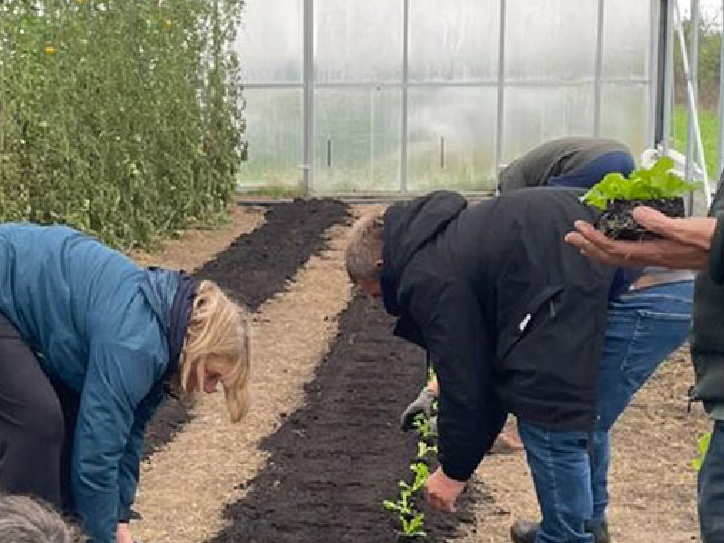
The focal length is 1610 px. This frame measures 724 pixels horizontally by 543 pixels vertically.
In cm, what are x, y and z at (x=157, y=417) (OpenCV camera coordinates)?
(-95, 68, 741)

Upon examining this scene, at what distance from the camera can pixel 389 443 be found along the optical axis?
7066 millimetres

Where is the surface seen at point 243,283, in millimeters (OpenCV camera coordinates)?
(-843, 86, 11440)

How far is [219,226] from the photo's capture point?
15.3 m

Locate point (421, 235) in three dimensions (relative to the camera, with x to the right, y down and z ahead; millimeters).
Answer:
(171, -103, 4727)

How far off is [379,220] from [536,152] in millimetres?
2193

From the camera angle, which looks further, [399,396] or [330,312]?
[330,312]

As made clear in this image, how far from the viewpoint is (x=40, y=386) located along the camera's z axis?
4495 mm

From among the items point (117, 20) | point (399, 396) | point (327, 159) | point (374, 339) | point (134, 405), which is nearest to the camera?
point (134, 405)

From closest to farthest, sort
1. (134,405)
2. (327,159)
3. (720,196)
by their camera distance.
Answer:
(720,196) < (134,405) < (327,159)

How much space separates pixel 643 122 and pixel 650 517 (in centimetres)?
1240

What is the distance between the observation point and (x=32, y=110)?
9.93 meters

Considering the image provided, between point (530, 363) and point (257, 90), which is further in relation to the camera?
point (257, 90)

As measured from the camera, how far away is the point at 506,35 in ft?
59.4

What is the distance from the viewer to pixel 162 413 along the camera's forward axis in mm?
7550

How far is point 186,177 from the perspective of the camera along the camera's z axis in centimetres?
1418

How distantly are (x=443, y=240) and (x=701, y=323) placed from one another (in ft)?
7.91

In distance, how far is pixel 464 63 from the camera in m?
18.2

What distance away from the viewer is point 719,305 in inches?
90.7

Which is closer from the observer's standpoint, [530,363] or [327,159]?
[530,363]

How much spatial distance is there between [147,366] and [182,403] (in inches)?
142

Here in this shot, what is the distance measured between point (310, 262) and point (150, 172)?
1.50m

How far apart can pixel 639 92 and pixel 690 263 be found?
53.1 ft
